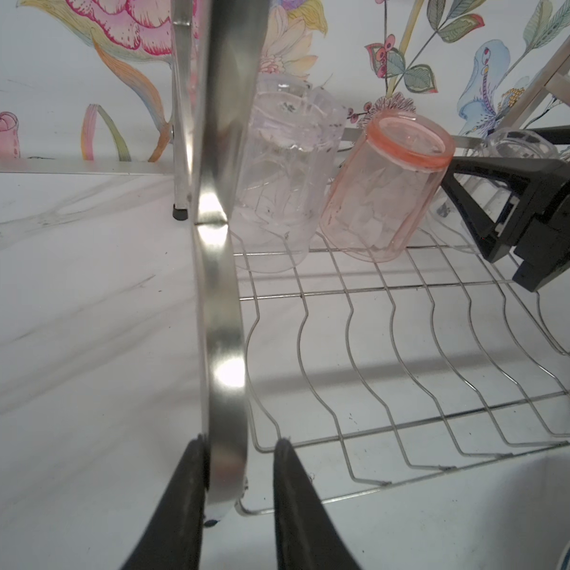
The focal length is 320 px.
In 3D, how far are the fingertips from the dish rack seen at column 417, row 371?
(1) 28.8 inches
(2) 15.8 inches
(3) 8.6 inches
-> 3
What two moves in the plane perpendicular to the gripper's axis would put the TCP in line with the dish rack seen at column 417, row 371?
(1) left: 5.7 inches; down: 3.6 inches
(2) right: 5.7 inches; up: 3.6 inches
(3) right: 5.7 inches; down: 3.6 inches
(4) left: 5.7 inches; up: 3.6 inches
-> 3
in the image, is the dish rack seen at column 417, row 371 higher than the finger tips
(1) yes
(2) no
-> 1
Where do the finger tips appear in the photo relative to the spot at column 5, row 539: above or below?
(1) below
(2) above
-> 2
